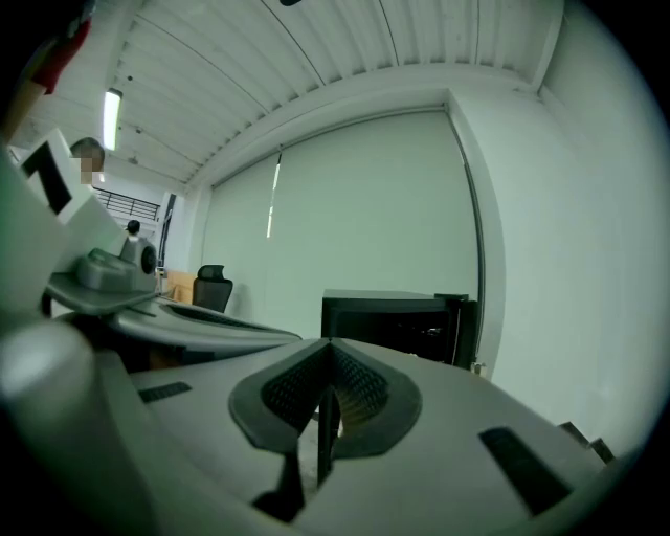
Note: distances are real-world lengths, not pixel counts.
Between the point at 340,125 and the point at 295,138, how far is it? ~0.563 metres
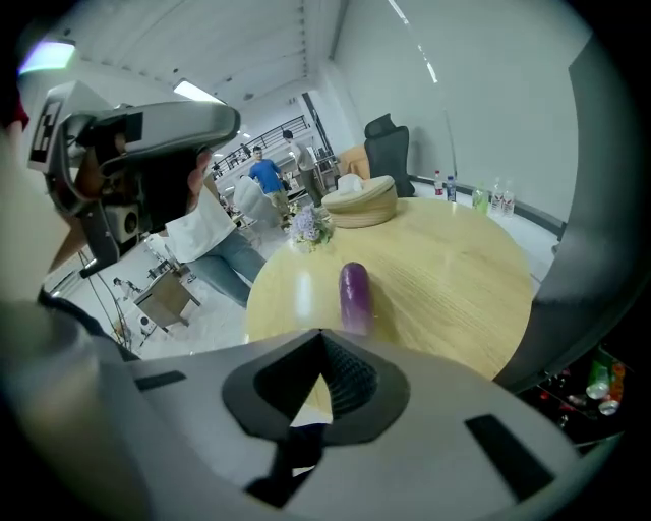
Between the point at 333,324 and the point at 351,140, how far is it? ~2.924 metres
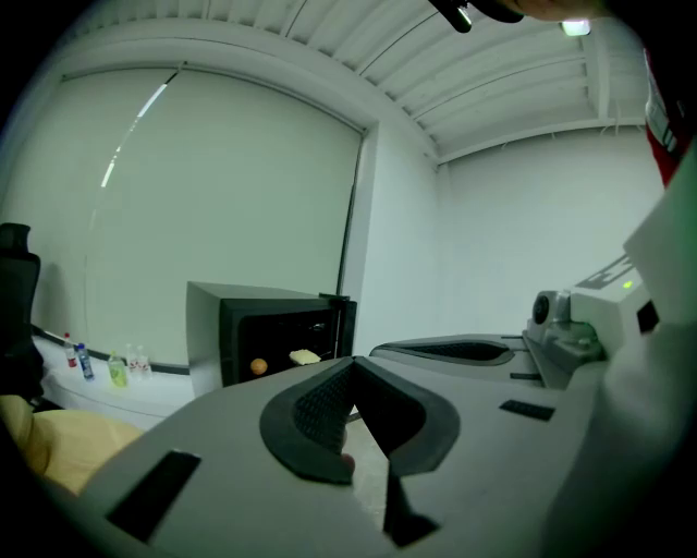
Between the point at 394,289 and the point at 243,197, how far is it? ~1.236 metres
